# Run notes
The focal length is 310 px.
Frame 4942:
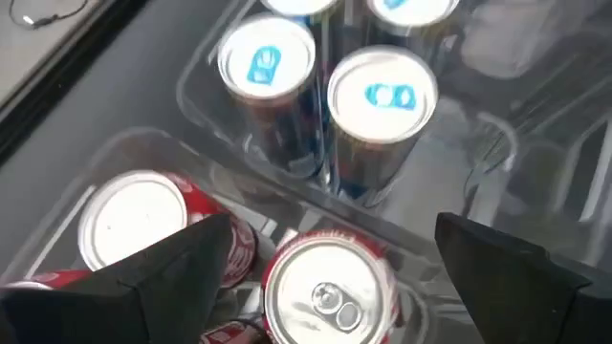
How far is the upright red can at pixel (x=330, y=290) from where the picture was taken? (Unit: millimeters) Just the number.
131
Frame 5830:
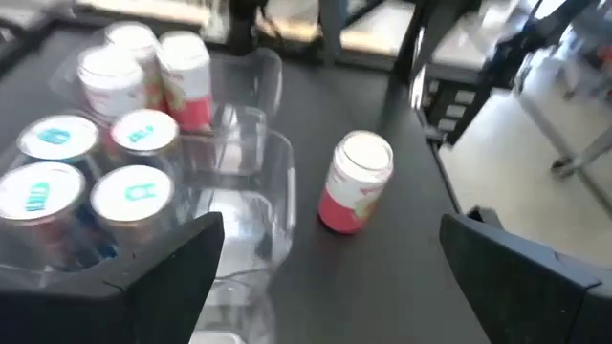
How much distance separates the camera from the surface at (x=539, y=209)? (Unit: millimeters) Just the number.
1661
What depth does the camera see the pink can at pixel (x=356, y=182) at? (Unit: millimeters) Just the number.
321
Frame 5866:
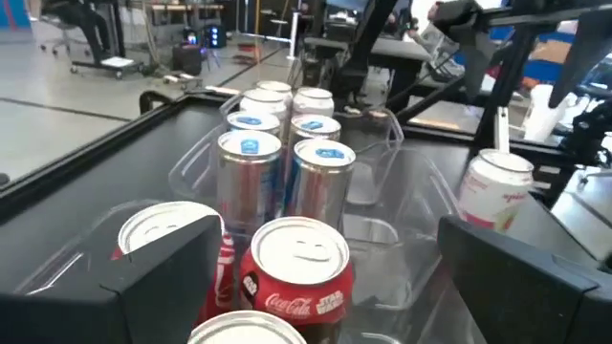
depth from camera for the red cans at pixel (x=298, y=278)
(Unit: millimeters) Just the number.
152
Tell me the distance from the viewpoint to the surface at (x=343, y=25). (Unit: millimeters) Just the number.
1177
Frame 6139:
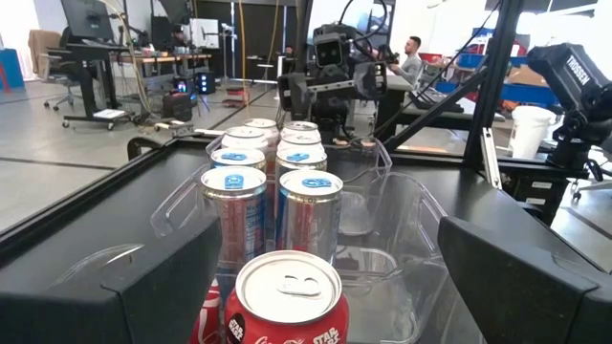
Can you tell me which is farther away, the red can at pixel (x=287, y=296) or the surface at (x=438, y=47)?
surface at (x=438, y=47)
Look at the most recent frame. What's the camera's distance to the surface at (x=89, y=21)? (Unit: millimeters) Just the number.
3864
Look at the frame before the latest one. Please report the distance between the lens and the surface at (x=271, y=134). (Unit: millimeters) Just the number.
291
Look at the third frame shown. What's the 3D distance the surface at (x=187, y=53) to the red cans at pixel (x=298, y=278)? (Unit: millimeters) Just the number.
5022
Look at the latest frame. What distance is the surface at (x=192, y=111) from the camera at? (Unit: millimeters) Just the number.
4880
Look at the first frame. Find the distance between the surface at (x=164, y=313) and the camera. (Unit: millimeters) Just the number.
66
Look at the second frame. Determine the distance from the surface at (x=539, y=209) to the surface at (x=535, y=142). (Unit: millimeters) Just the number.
655
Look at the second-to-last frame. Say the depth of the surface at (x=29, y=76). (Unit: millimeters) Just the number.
3713
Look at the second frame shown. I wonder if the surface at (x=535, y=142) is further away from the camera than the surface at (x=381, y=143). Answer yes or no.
yes
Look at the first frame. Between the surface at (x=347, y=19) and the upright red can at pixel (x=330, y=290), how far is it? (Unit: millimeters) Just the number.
155
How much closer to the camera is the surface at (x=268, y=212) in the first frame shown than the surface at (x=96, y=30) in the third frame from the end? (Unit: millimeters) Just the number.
355
